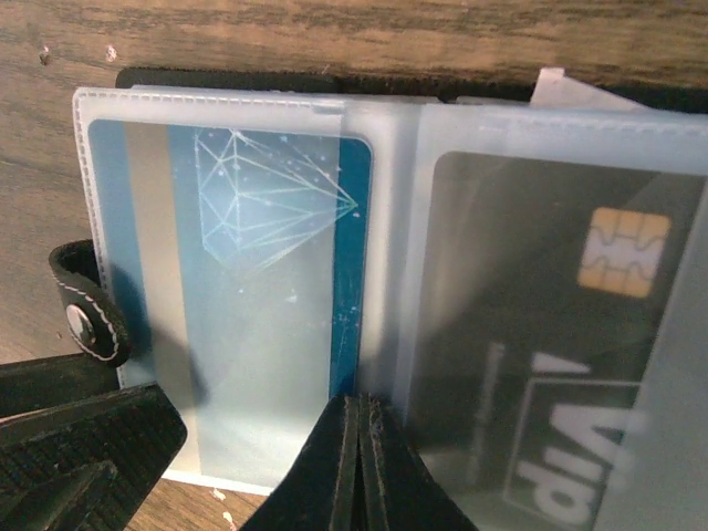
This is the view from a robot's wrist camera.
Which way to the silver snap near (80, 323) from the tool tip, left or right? It's left for the silver snap near (80, 323).
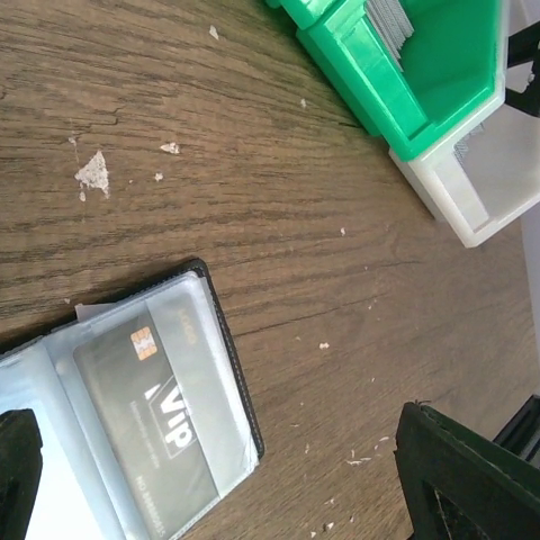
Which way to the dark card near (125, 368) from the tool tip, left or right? It's left for the dark card near (125, 368).
